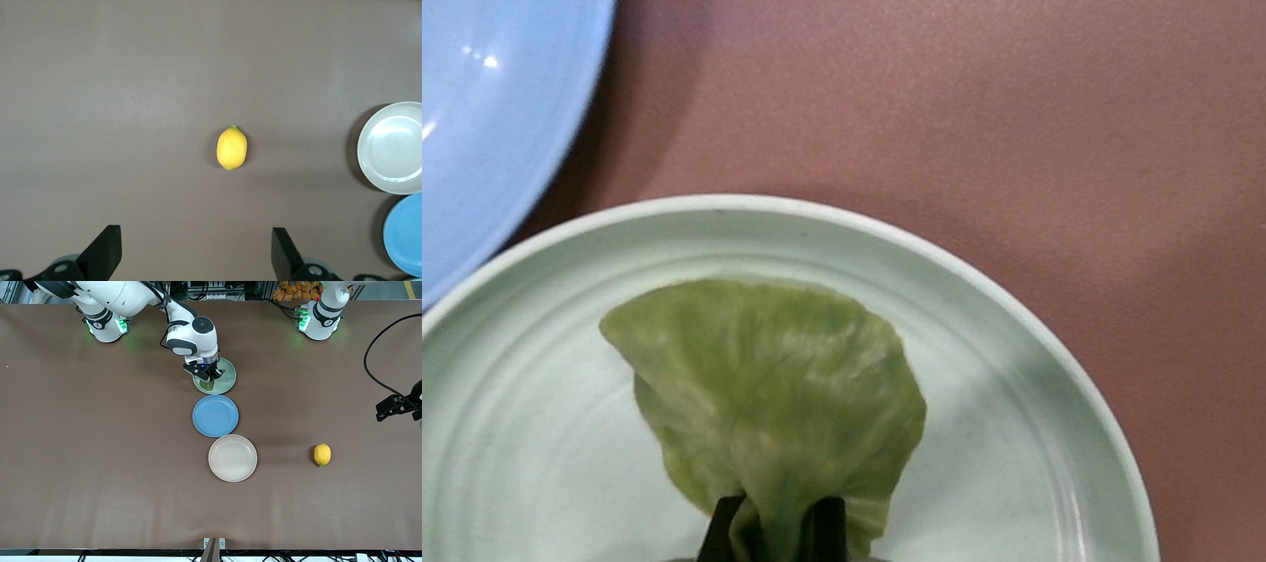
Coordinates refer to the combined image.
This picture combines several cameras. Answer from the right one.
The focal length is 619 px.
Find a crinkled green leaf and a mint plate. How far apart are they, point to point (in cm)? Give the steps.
Crinkled green leaf: at (769, 387), depth ≈ 13.7 cm
Mint plate: at (1024, 446), depth ≈ 15.2 cm
Offset across the image ≈ 6.4 cm
Depth offset = 15.2 − 13.7 = 1.5 cm
Distance = √(offset across the image² + depth offset²) = √(6.4² + 1.5²) = 6.6 cm
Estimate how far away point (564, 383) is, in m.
0.148
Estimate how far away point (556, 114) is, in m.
0.137
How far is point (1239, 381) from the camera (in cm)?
15.4
